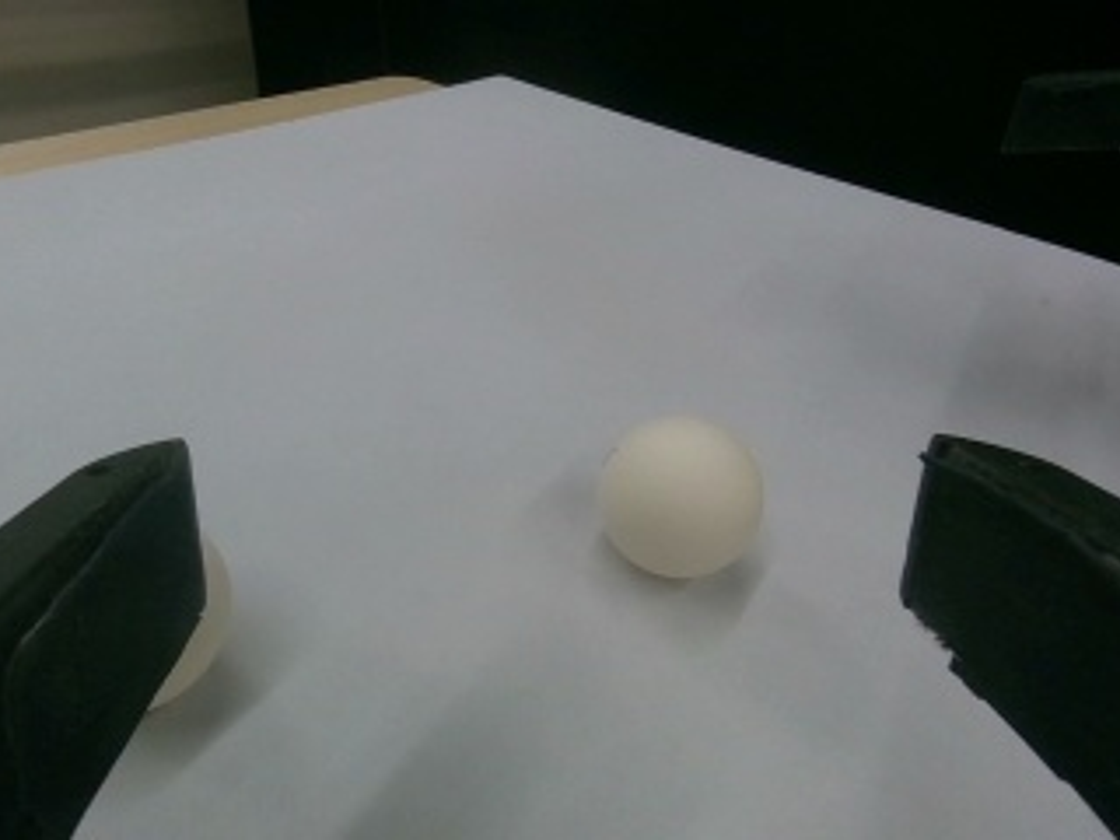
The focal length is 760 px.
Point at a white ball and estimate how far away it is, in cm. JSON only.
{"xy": [680, 481], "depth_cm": 17.4}
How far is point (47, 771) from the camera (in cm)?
6.2
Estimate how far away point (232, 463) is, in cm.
21.2
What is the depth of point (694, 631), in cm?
18.3
